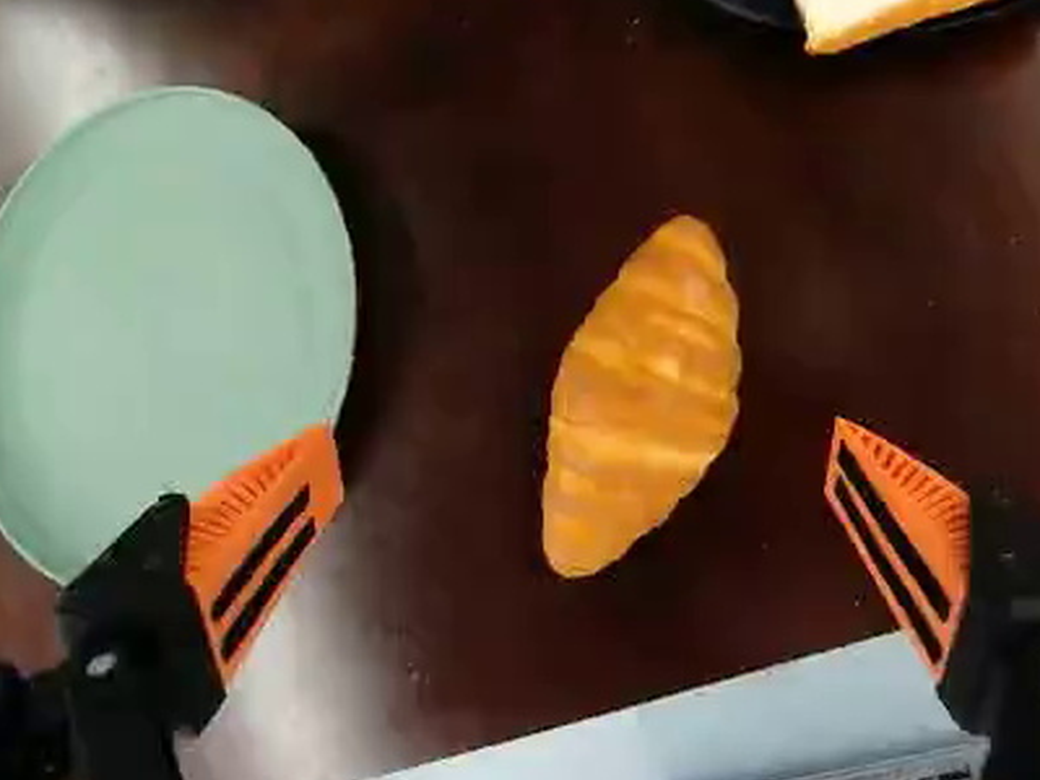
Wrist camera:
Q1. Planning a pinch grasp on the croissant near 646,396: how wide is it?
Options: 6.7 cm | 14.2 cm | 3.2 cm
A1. 6.7 cm

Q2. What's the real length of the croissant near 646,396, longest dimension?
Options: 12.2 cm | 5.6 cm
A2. 12.2 cm

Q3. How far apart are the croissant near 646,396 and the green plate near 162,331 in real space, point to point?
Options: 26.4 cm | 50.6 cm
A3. 26.4 cm

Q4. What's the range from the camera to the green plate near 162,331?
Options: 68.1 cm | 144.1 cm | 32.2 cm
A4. 32.2 cm

